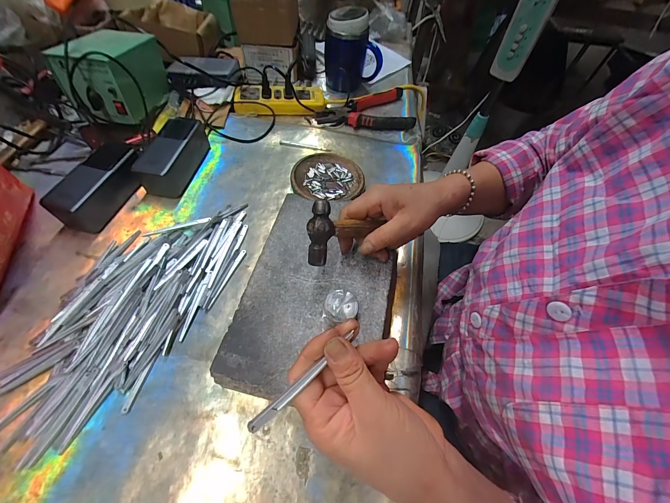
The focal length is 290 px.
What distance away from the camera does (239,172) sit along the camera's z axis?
478 mm

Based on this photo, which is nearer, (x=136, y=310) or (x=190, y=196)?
(x=136, y=310)

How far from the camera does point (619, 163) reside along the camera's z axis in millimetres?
223

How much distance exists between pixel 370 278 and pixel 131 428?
0.936 ft

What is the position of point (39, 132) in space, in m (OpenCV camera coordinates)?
(-0.489, -0.196, 0.478)

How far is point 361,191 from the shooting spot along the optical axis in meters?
0.46

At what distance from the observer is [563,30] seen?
116.8 cm

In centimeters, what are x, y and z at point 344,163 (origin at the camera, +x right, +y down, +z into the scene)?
(1.6, -14.9, 48.8)

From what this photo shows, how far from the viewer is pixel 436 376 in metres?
0.42

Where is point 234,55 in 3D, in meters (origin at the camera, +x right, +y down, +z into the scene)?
(-0.220, -0.428, 0.632)

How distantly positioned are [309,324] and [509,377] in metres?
0.18

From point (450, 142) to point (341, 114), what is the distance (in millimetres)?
838

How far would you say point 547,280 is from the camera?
233 millimetres

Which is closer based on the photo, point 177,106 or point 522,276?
point 522,276

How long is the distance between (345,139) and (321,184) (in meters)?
0.13

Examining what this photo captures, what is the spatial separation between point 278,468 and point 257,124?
0.52 metres

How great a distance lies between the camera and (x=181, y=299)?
346 millimetres

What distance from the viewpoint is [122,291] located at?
33.1 centimetres

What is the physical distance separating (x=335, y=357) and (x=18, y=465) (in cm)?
32.4

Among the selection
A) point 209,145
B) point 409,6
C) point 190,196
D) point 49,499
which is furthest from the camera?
point 409,6

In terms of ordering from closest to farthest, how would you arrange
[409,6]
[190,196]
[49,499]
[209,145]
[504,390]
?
[504,390] < [49,499] < [190,196] < [209,145] < [409,6]

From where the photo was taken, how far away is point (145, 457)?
0.28 m

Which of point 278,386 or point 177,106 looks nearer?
point 278,386
